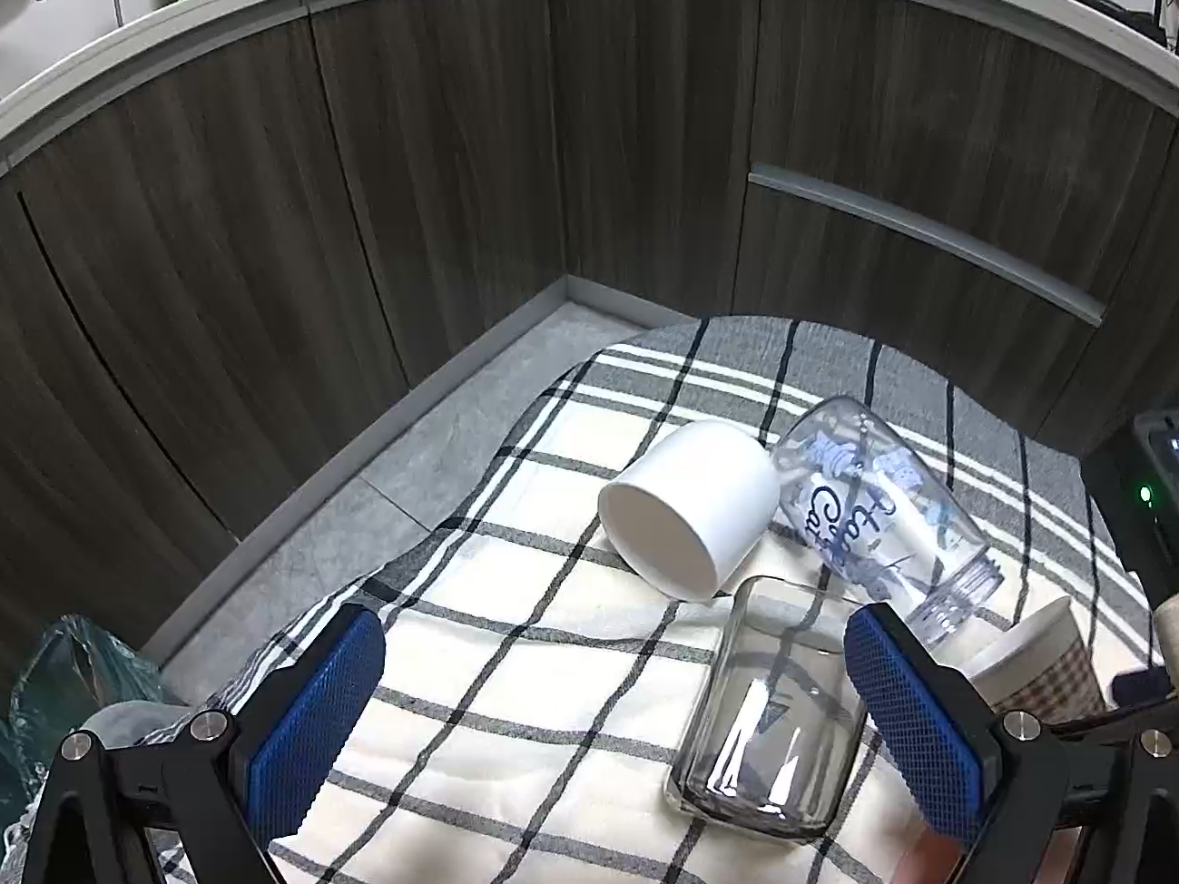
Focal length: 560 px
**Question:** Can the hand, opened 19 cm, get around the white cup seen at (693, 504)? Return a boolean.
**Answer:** True

